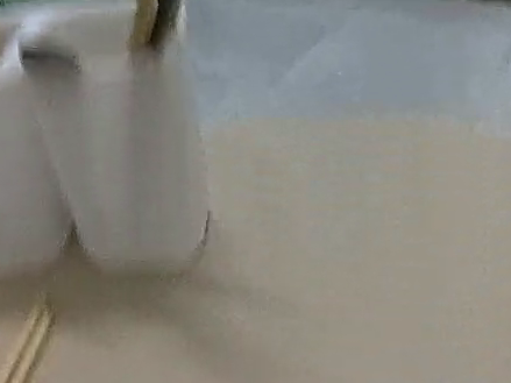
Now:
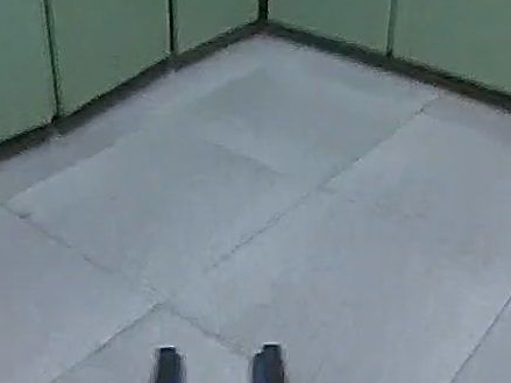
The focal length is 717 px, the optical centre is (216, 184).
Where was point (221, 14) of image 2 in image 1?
out of view
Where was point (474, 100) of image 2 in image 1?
out of view
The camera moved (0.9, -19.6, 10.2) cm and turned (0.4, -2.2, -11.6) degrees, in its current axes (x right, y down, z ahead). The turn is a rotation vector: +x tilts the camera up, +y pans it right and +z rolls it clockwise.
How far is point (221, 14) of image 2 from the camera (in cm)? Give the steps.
In image 1: out of view, so can't triangulate
Estimated depth ≈ 214.9 cm
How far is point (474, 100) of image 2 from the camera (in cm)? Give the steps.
In image 1: out of view, so can't triangulate
Estimated depth ≈ 193.6 cm
